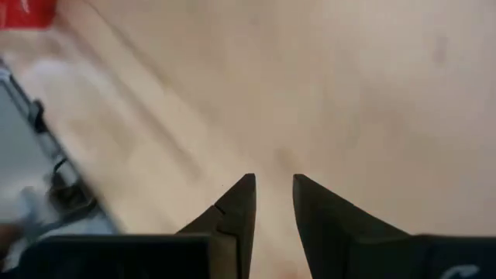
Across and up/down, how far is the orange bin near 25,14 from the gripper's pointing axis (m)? 0.323 meters to the left and 0.099 meters up
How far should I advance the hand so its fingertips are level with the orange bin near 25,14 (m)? 0.293 meters
